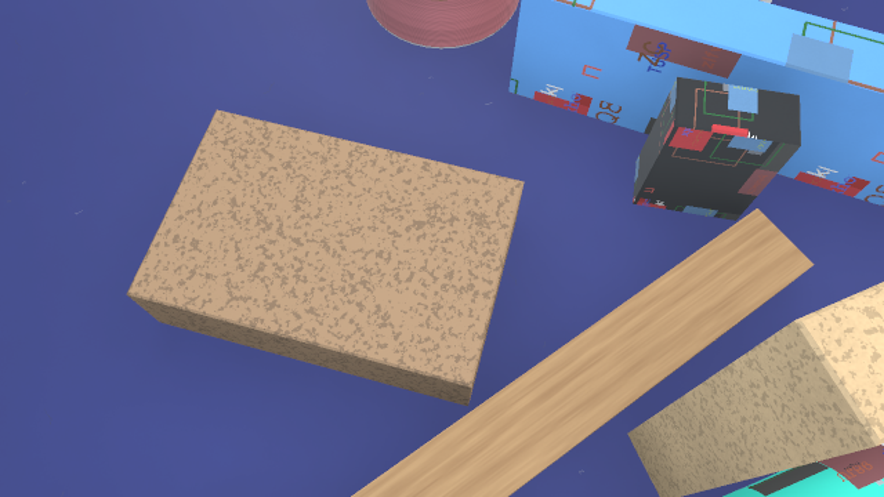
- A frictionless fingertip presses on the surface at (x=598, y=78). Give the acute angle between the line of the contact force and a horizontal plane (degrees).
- Approx. 0°.
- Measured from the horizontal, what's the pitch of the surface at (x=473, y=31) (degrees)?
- Approx. 90°.
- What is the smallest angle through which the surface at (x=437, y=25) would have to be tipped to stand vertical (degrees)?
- Approx. 0°.
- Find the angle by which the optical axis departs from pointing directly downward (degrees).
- Approx. 24°.
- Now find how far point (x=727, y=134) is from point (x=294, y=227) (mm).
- Approx. 152mm.
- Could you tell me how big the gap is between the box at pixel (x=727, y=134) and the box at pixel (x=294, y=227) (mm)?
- Approx. 49mm.
